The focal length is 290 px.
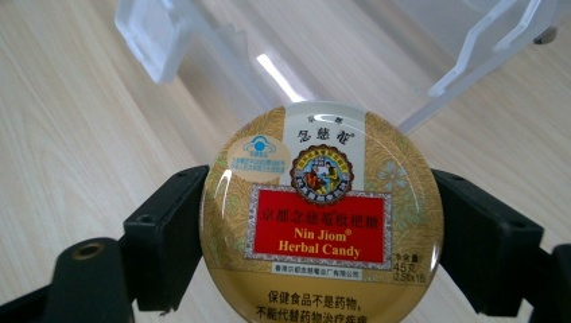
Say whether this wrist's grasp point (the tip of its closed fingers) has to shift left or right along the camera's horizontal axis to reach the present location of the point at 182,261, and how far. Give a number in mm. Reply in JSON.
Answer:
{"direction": "left", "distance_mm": 35}

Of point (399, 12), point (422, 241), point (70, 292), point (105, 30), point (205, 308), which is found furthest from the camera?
point (399, 12)

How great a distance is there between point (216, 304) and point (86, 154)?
6.12 inches

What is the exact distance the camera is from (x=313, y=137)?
0.08m

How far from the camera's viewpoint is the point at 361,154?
7.9cm

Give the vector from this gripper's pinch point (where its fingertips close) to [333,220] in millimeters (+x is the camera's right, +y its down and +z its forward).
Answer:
(4, 7, -37)

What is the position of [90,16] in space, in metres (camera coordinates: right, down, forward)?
(-0.184, -0.139, 0.276)

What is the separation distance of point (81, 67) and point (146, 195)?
0.14m

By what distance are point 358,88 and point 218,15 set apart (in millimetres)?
153

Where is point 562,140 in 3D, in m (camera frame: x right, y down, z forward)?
(0.252, -0.020, 0.263)

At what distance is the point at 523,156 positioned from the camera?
254mm

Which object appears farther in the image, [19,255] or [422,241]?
[19,255]

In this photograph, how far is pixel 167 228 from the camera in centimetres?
6.6

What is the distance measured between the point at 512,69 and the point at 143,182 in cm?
35.5

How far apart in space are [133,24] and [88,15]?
11.0 centimetres

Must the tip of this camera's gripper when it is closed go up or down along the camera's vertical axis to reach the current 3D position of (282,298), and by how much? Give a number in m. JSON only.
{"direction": "down", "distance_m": 0.026}

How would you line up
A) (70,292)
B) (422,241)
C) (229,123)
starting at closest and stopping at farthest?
(70,292) → (422,241) → (229,123)

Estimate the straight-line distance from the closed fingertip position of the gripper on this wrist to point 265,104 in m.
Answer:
0.16

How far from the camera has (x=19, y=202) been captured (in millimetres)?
217

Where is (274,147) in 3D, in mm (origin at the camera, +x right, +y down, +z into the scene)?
(-3, -4, 81)

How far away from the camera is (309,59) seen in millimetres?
272

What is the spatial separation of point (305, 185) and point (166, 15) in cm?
14.4

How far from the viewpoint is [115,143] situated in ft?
0.77

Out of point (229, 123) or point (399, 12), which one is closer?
point (229, 123)

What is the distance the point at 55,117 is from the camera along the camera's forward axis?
240 mm

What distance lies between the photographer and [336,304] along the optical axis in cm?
7.2
